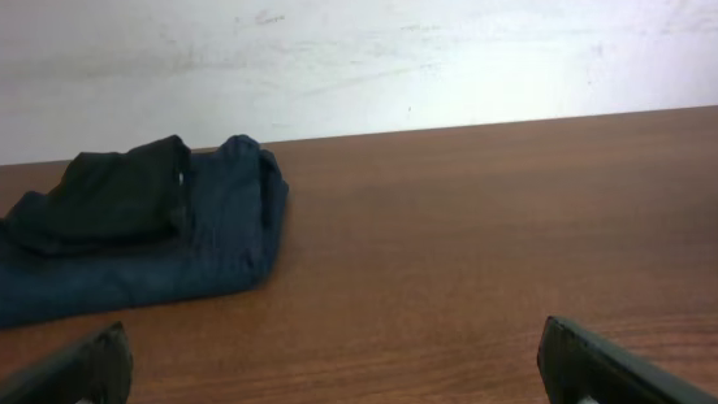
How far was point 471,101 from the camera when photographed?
62.2cm

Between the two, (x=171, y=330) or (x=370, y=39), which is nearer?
(x=171, y=330)

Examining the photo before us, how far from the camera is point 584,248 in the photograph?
384mm

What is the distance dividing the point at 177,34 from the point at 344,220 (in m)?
0.339

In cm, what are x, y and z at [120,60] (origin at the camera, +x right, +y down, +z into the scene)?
(-32.0, -19.0, 54.3)

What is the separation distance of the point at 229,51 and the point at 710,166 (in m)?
0.601

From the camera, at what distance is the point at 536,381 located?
275mm

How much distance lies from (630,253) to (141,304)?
1.362ft

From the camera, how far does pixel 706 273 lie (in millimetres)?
353

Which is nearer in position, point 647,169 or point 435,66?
point 647,169

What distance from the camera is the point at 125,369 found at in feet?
0.301

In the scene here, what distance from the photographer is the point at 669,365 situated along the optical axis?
282 millimetres

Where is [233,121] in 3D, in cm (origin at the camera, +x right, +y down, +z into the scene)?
(-18.3, -11.7, 60.3)

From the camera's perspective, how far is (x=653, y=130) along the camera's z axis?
59.3 cm

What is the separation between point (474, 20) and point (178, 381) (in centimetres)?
53.7

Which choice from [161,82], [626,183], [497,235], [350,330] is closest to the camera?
[350,330]

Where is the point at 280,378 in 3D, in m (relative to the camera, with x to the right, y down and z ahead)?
(-0.053, 0.118, 0.281)

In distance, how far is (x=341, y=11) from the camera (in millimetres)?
541

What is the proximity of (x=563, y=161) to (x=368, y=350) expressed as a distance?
0.369 meters

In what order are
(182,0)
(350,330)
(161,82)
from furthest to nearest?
1. (161,82)
2. (182,0)
3. (350,330)

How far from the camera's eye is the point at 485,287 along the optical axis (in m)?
0.349

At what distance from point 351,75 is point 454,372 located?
0.425 meters
